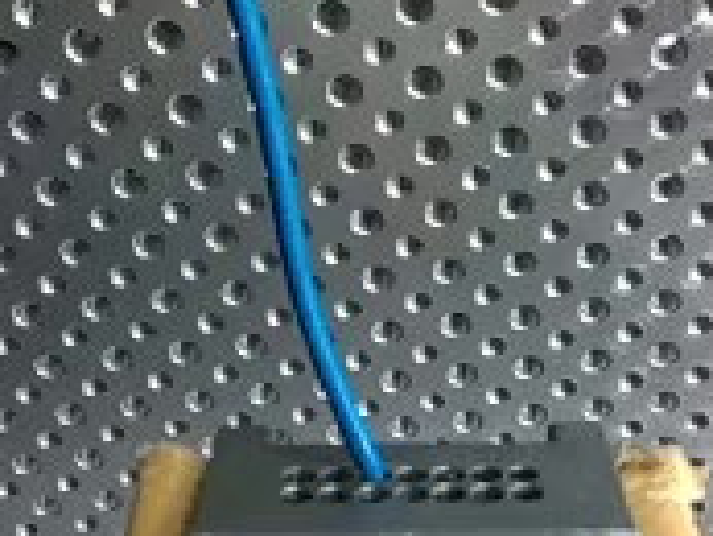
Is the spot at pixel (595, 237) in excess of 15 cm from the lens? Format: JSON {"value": true}
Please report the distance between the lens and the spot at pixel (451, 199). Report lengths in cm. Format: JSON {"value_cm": 32.7}
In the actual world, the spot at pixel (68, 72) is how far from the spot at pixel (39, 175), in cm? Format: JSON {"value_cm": 3.2}
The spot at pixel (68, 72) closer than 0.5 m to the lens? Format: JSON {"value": true}
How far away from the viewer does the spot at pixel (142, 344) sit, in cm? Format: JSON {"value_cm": 36.0}
